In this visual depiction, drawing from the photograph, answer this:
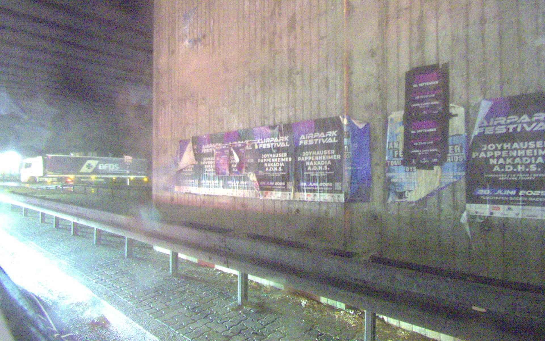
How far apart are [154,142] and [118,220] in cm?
468

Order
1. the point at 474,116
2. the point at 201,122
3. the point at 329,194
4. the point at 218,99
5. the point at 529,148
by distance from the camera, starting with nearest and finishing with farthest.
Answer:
the point at 529,148
the point at 474,116
the point at 329,194
the point at 218,99
the point at 201,122

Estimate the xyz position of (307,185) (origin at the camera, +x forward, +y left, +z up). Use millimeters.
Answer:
(3021, -421, -162)

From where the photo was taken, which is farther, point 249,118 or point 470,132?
point 249,118

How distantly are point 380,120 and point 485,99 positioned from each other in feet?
2.53

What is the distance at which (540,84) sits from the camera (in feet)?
6.22

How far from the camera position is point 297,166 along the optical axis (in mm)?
3086

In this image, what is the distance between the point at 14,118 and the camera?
17.8 metres

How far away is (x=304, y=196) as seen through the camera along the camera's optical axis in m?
3.02

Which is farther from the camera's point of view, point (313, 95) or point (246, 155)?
point (246, 155)

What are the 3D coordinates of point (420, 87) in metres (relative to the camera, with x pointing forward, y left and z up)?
(2.34, -1.26, 0.66)

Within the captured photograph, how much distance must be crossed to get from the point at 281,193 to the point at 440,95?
176 cm

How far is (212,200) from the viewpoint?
13.1 ft

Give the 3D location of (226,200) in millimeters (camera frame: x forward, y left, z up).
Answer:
(3813, 567, -403)

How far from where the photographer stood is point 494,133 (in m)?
2.03

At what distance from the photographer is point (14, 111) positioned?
16.1 m

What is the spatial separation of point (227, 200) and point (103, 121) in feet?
62.4

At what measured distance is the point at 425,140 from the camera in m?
2.31

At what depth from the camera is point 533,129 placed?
1.91 meters

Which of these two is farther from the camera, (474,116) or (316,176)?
(316,176)

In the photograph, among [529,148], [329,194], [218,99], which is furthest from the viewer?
[218,99]

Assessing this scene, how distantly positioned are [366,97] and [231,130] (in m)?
1.81

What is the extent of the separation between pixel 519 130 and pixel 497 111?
19 centimetres
